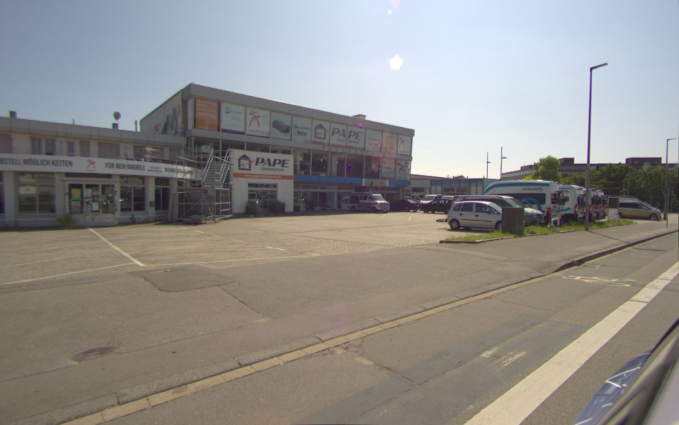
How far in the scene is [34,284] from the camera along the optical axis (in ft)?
21.2

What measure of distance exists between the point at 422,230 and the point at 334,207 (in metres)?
23.3

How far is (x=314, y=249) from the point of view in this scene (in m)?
12.3

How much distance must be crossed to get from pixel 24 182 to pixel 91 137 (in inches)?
315

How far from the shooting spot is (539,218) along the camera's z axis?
19503 mm

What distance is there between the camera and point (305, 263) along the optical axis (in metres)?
8.16

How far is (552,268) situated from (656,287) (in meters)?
2.19

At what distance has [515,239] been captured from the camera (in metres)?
13.4

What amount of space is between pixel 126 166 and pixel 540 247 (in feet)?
72.4

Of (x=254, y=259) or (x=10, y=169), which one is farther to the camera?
(x=10, y=169)

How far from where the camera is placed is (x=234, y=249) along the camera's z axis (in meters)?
12.1

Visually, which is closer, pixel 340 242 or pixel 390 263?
pixel 390 263

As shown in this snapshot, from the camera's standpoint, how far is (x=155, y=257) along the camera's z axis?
1049cm

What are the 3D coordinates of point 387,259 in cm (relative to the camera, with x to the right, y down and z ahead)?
(132, 126, 893)

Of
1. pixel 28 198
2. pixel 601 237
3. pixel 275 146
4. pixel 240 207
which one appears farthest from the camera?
pixel 275 146

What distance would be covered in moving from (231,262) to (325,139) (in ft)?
102

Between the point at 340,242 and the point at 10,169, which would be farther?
the point at 10,169

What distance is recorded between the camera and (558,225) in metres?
20.3

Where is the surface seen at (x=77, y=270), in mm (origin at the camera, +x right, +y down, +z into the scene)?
(-6247, 1438, 8518)

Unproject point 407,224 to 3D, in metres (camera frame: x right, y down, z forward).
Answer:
(5.17, 1.08, 25.18)

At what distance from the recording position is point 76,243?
13711 mm

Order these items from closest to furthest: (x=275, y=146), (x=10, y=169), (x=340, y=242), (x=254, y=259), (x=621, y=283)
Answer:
(x=621, y=283), (x=254, y=259), (x=340, y=242), (x=10, y=169), (x=275, y=146)

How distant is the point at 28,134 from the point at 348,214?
26032 millimetres
